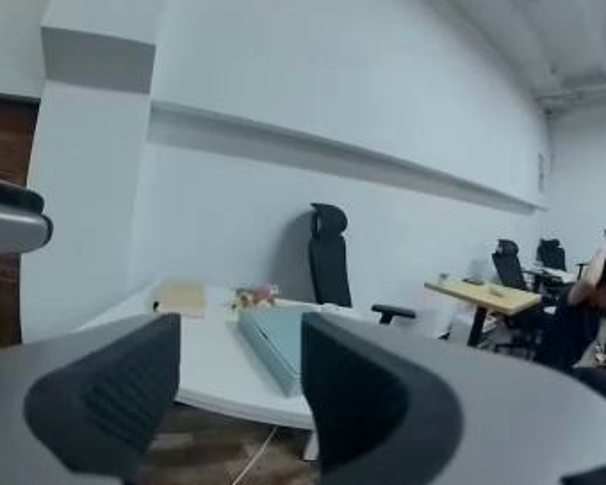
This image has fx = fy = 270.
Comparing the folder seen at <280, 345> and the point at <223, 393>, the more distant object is the folder seen at <280, 345>.
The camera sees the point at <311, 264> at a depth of 118.6 cm.
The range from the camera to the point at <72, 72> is 57.7 cm.
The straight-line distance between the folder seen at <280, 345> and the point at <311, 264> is 56.9 cm.
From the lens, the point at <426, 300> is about 235.6 cm away.
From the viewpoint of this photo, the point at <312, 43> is 114.2 cm away.
